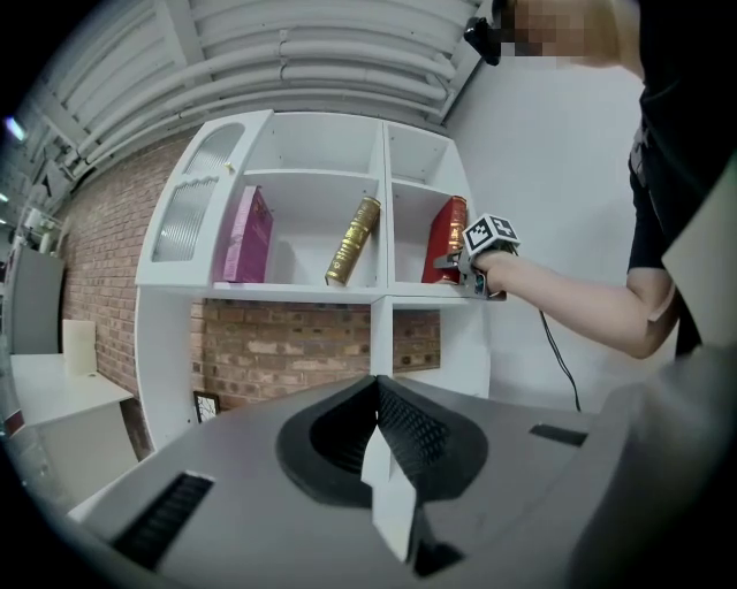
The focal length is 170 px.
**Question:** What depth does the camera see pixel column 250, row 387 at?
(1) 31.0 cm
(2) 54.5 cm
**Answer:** 2

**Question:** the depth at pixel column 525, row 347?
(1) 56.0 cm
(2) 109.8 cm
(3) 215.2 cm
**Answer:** 1

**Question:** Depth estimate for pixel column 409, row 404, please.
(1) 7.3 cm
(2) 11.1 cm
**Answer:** 1

